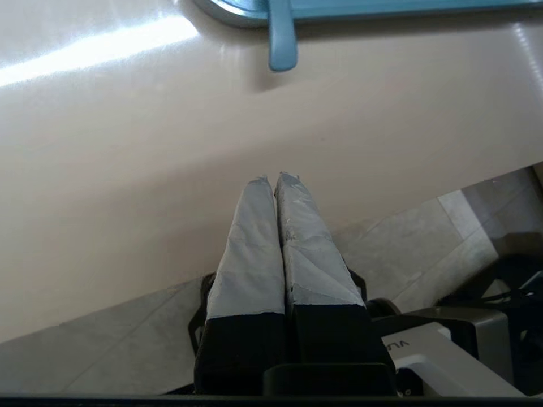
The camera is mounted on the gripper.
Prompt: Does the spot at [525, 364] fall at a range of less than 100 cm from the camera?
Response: Yes

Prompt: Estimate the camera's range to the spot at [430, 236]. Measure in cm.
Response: Approx. 144.1 cm

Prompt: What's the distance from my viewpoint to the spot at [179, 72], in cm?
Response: Approx. 31.7 cm

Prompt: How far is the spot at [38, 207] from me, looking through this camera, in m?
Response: Approx. 0.312 m

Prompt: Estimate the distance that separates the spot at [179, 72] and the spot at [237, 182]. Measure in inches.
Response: Approx. 4.4 in

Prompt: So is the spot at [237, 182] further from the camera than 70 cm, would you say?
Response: No

